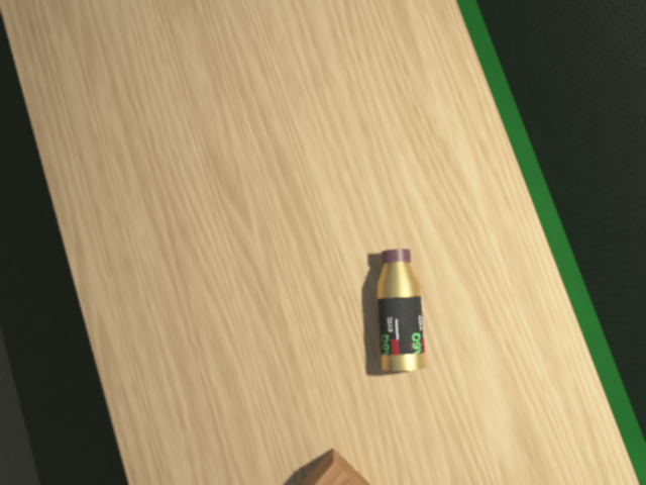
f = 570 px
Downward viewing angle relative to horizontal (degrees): 83
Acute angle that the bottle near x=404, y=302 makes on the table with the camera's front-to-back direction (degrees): 1
